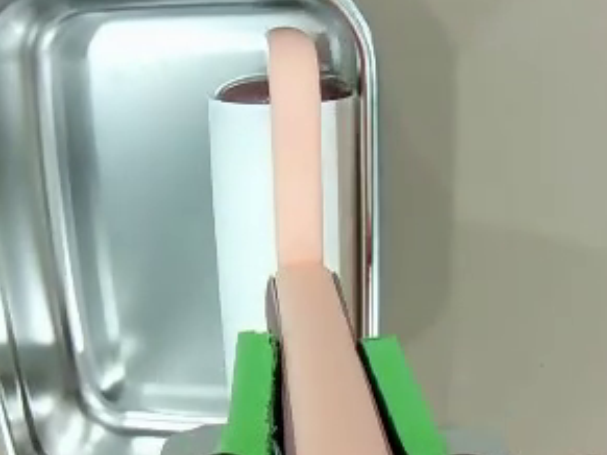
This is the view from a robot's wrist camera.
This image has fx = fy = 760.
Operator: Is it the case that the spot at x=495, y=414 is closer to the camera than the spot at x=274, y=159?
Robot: No
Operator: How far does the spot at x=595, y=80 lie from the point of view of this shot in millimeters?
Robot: 240 millimeters
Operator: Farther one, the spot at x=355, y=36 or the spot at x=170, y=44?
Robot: The spot at x=170, y=44
